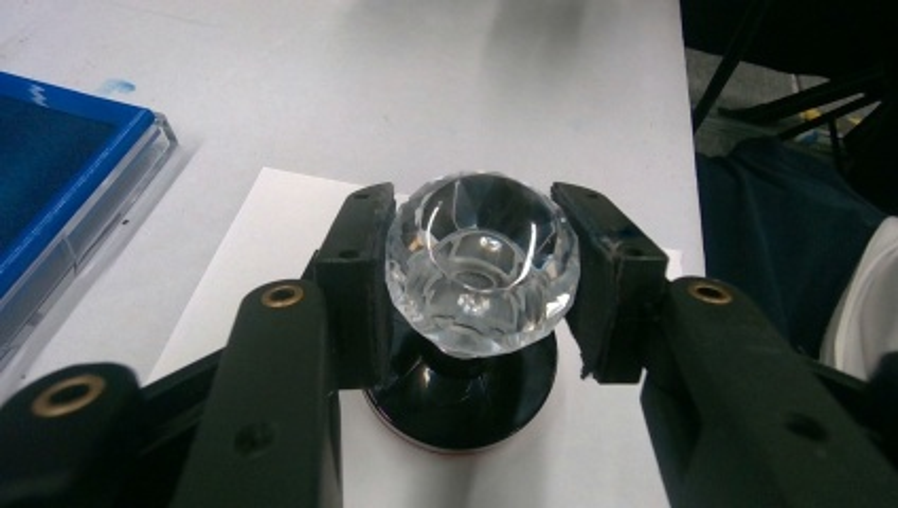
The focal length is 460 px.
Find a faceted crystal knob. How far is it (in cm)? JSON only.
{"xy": [481, 240], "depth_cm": 8.3}
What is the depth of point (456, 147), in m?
0.18
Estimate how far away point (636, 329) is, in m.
0.08
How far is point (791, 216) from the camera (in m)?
0.26
